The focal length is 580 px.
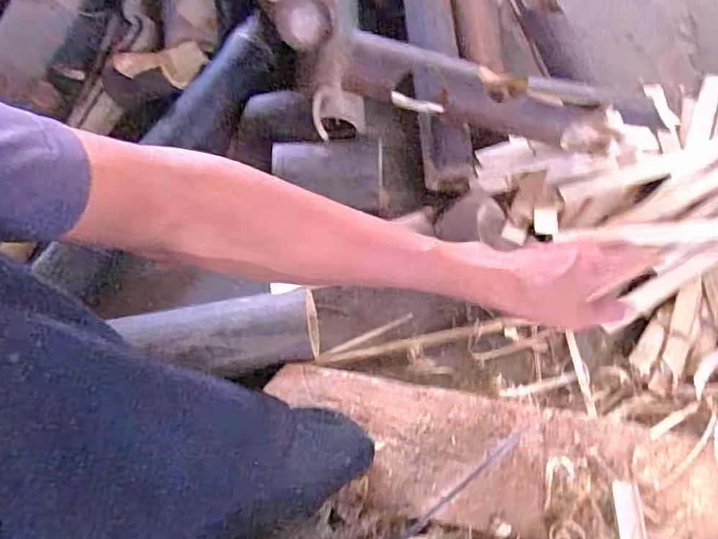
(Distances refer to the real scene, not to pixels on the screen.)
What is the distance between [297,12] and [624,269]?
50.9 cm

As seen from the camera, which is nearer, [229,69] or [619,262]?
[619,262]

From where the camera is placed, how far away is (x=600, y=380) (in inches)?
23.90

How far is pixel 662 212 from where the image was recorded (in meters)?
0.637

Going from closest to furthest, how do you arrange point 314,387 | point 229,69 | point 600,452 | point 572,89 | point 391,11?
point 600,452 < point 314,387 < point 572,89 < point 229,69 < point 391,11

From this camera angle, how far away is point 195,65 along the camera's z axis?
83.0cm

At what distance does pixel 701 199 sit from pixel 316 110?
0.481 metres

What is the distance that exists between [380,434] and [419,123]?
373mm

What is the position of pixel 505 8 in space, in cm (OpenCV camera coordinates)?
(22.0, -38.9, 81.8)

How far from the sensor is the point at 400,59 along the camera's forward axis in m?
0.659

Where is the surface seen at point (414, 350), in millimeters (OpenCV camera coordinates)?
(64, 86, 631)

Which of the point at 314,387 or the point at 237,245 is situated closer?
the point at 237,245

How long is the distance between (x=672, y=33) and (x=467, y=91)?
387mm

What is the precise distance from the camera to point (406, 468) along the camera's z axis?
0.561 m

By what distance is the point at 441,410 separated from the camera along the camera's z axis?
576 millimetres

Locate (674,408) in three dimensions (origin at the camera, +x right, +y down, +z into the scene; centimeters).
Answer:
(33.3, 14.5, 57.6)

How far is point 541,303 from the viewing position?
1.387 ft

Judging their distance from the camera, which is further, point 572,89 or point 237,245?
point 572,89

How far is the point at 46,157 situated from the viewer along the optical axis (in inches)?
11.98

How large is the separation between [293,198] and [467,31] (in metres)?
0.595

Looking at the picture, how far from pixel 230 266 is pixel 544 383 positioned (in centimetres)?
38.0

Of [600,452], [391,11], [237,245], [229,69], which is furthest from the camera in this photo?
[391,11]

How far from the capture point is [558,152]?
26.82 inches
